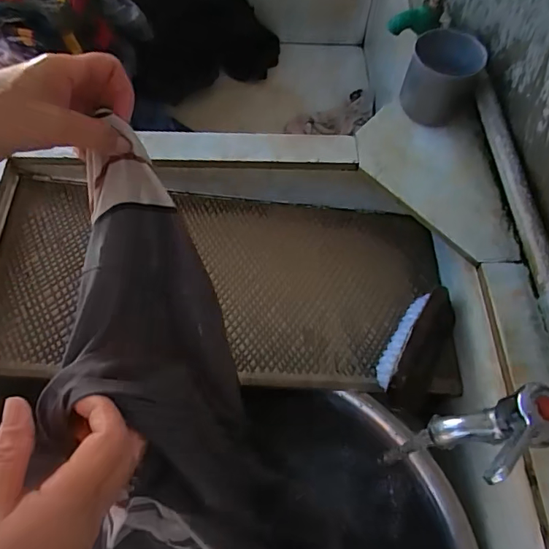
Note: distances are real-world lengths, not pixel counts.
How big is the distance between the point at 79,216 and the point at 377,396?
345mm

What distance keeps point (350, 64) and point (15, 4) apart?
517 mm

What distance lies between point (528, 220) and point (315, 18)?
22.97 inches

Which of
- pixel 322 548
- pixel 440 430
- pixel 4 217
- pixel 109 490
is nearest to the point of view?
pixel 109 490

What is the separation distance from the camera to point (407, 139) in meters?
0.496

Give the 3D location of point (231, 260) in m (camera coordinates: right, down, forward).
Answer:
(-0.045, -0.014, 0.495)

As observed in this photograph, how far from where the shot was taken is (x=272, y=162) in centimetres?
48.2

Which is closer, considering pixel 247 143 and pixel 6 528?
pixel 6 528

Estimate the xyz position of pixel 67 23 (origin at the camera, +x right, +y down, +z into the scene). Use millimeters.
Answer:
(-212, -257, 490)

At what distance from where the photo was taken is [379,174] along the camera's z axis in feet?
1.555

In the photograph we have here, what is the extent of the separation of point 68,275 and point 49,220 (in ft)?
0.213

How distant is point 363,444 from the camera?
453 millimetres

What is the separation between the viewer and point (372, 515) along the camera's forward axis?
43.3 centimetres

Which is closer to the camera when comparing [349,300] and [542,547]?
[542,547]

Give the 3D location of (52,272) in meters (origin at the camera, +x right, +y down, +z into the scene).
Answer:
(-0.209, -0.002, 0.451)

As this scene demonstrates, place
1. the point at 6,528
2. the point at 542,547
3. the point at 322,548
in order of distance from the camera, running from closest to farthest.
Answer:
the point at 6,528 → the point at 542,547 → the point at 322,548

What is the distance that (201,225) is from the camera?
50.4 cm

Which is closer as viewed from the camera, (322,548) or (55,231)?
(322,548)

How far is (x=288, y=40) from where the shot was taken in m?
0.859

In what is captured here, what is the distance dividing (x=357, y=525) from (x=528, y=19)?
0.471 metres

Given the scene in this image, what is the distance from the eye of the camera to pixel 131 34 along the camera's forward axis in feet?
1.899

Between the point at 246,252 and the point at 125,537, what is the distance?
0.274 m

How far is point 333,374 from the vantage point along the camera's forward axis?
45.0 cm
